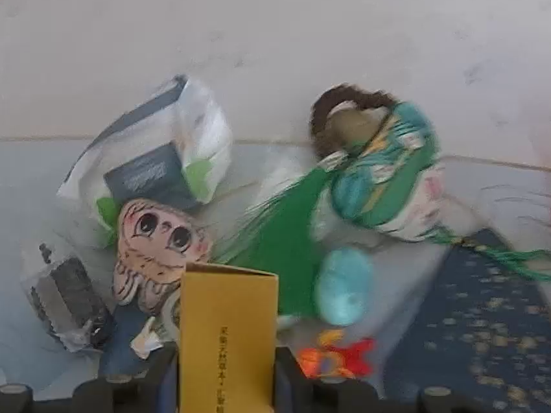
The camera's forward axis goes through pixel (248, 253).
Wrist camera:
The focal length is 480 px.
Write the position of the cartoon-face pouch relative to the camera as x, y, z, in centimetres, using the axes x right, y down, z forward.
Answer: (-3.4, 0.0, 24.3)
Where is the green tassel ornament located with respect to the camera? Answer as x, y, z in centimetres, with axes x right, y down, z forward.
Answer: (6.7, -3.1, 22.3)
